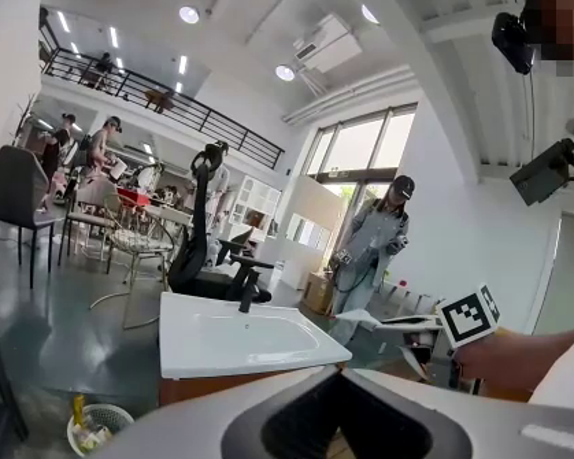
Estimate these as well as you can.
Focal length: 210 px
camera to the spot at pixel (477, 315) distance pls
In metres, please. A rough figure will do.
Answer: 0.17
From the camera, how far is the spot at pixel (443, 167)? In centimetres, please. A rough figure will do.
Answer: 248
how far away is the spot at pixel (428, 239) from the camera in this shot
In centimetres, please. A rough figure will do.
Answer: 233
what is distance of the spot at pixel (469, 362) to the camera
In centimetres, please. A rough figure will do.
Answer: 17
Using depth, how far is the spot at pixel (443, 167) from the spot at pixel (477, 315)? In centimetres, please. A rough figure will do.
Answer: 323
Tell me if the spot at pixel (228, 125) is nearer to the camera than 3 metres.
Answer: no
